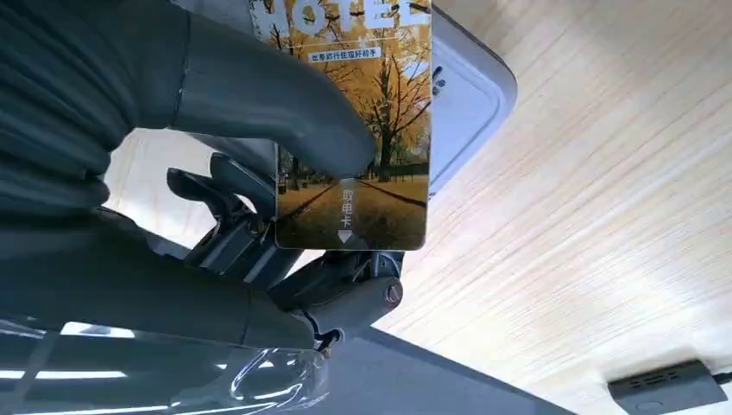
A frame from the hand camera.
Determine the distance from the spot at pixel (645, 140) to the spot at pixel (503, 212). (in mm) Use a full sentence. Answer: The distance from the spot at pixel (645, 140) to the spot at pixel (503, 212) is 69 millimeters.
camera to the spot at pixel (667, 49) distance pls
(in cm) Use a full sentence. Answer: From the lens, the spot at pixel (667, 49) is about 13.8 centimeters away.
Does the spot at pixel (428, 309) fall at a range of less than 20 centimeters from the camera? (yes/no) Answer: No
